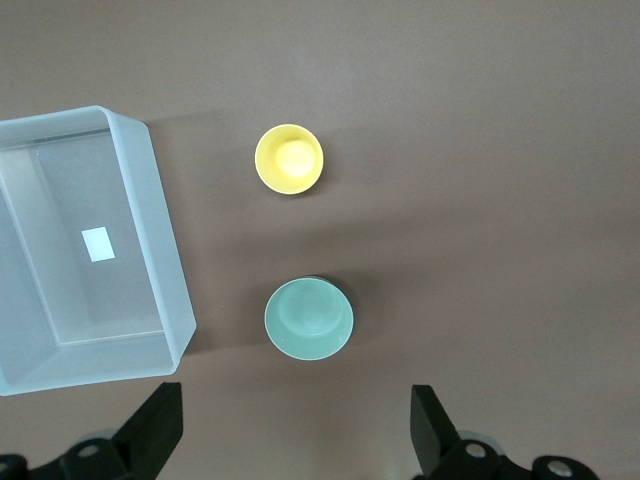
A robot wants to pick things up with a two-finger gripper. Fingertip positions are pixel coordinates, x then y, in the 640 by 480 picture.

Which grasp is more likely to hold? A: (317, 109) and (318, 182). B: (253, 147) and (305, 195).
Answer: B

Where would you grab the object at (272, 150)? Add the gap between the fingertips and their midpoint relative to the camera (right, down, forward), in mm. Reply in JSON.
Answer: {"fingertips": [[302, 195], [304, 123]], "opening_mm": 90, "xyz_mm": [-25, -108, 495]}

